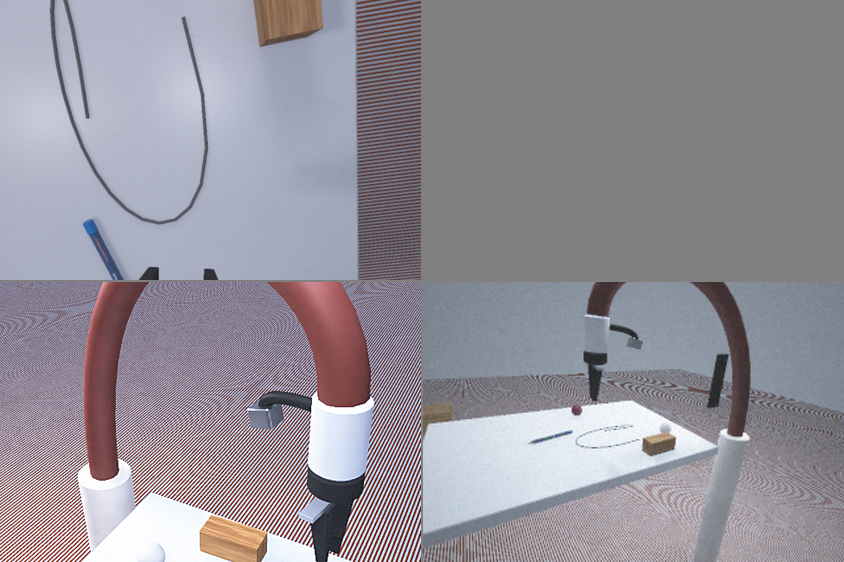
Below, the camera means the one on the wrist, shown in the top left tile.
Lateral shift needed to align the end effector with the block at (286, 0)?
Right 6.7 cm
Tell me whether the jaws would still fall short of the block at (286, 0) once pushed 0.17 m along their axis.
No
